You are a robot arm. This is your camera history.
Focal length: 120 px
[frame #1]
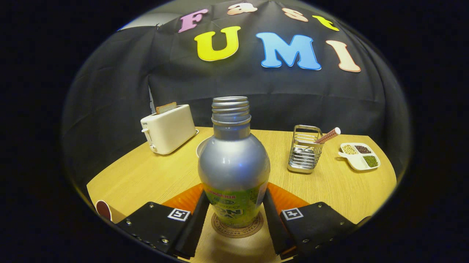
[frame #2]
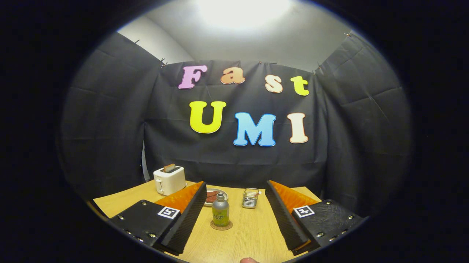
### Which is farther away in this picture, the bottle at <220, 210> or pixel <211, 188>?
It would be pixel <211, 188>.

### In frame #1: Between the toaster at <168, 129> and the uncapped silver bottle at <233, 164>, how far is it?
About 39.2 cm, straight-line.

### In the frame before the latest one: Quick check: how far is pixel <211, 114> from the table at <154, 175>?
The distance is about 50.9 cm.

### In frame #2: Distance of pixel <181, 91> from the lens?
It's about 101.9 cm away.

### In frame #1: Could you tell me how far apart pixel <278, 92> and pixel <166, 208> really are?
My estimate is 59.9 cm.

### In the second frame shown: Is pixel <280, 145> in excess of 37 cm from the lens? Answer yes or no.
Yes.

